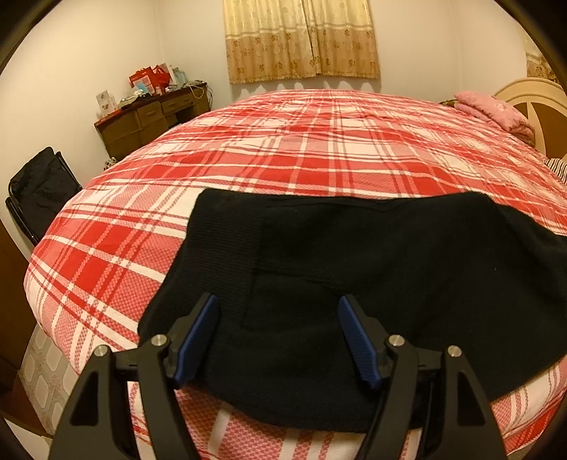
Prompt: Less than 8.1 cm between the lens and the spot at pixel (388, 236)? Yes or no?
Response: No

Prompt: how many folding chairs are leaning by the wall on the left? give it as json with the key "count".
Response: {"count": 1}

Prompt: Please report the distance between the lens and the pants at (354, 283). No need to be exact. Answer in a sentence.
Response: Seen from the camera, the pants at (354, 283) lie at a depth of 11 cm.

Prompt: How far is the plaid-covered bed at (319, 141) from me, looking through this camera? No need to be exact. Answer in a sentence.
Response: The plaid-covered bed at (319, 141) sits 29 cm from the camera.

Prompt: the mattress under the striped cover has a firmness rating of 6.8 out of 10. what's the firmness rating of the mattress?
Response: the mattress has a firmness rating of 6.8 out of 10.

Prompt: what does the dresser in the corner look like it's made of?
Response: it looks like it's made of wood.

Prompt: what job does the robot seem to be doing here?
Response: folding or spreading out clothing

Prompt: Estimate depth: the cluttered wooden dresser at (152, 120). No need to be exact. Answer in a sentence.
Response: By my estimate, the cluttered wooden dresser at (152, 120) is 130 cm from the camera.

